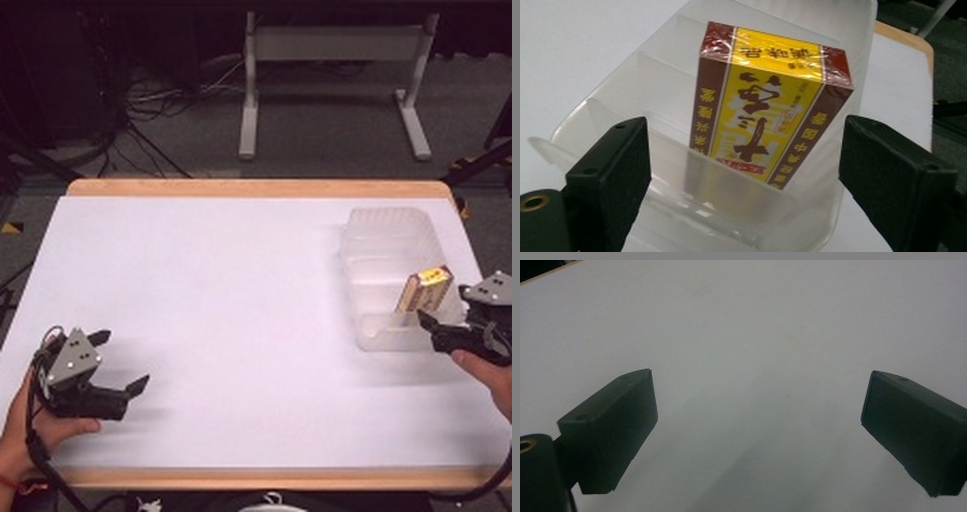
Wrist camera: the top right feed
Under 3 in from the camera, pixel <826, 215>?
Nope
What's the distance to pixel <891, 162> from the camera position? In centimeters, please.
Pixel <891, 162> lies at roughly 7.5 cm from the camera.
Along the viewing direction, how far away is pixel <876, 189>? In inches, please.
Pixel <876, 189> appears at a camera distance of 3.2 in.
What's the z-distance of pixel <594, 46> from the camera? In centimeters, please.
The distance between the lens and pixel <594, 46> is 26.7 cm.
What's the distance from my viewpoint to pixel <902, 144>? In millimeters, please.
The camera sees pixel <902, 144> at a depth of 77 mm.
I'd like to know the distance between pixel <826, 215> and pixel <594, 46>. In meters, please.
The direct distance between pixel <826, 215> and pixel <594, 46> works out to 0.255 m.
